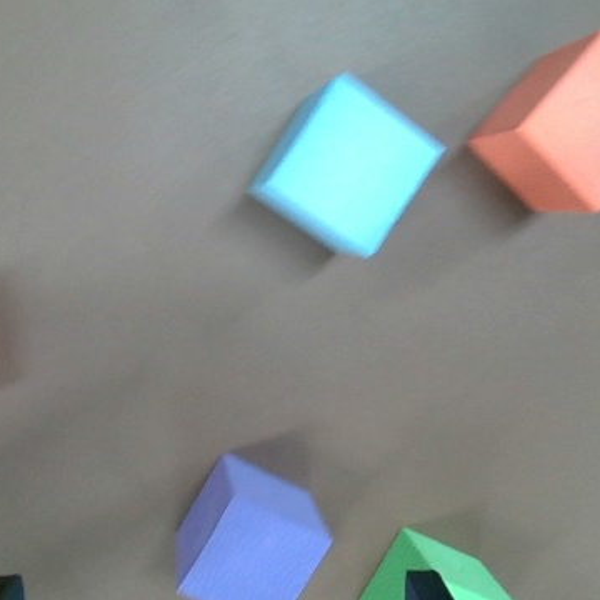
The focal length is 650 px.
### If the photo were rotated a quarter turn counterclockwise, would the orange cube near x=579, y=122 end up nearer the top or bottom?
top

### If a crop box centered on the loose purple block near x=250, y=544 were slid until it was centered on the light blue block near x=349, y=162, would it slide left or right?
right

### If the goal is to get the orange cube near x=579, y=122 farther from the photo's vertical midline, should I tap its right or left side?
left

### On the horizontal interval spanning the centers of the light blue block near x=349, y=162 and the loose purple block near x=250, y=544, which end, right or left, is the loose purple block near x=250, y=544 at?
left

